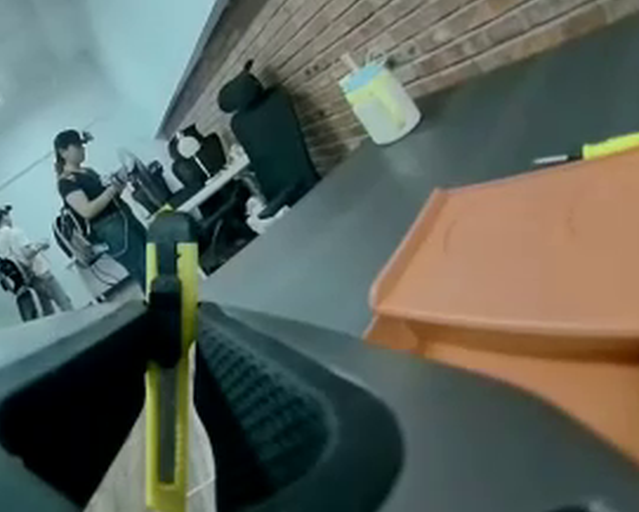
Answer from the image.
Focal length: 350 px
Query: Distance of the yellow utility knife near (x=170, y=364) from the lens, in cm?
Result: approximately 11.1cm
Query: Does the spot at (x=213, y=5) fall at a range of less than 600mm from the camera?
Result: no
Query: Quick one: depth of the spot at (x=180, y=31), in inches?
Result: approximately 57.4in
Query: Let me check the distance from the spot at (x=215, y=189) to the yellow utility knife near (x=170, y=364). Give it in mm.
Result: approximately 2013mm
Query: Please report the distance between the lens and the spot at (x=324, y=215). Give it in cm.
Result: approximately 69.7cm
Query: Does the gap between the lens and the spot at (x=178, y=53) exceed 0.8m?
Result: yes
